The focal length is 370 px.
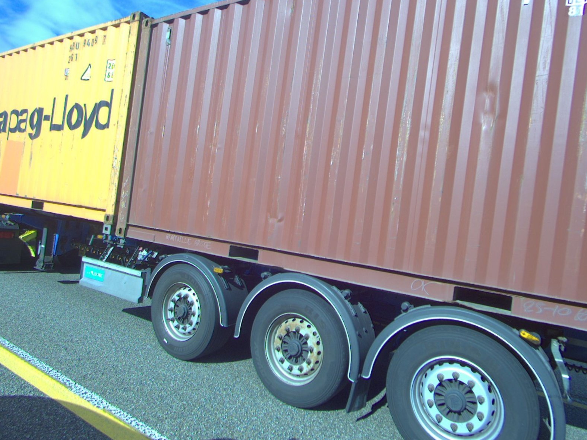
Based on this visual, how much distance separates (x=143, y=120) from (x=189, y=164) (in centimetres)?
96

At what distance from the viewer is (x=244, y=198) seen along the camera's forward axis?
11.7 ft

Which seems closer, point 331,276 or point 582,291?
point 582,291

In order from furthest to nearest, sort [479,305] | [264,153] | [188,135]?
[188,135]
[264,153]
[479,305]

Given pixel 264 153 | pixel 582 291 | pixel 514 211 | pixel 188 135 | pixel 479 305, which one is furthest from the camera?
pixel 188 135

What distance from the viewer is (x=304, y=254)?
10.2 feet

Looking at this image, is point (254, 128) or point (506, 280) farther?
point (254, 128)

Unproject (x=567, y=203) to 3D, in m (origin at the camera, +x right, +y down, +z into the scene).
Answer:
(1.68, -0.10, 2.24)

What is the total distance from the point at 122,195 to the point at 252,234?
2.09 metres

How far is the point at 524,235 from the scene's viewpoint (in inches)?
92.1

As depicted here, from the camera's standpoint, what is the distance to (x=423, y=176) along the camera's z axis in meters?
2.68

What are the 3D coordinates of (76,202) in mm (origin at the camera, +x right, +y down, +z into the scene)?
(-2963, -225, 5096)

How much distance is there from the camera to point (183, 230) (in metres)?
3.97

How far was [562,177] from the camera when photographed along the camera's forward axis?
2.26m

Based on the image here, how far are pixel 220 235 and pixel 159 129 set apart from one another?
154 centimetres

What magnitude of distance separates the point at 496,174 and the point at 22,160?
22.1ft

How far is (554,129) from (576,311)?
3.54 feet

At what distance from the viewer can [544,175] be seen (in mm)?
2284

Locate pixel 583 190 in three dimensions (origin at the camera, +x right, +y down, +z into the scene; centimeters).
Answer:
(174, -17, 218)

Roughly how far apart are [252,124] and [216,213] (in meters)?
0.92

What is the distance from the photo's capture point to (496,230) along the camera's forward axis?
8.11 feet

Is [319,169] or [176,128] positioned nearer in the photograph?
[319,169]

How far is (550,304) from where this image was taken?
2239 millimetres
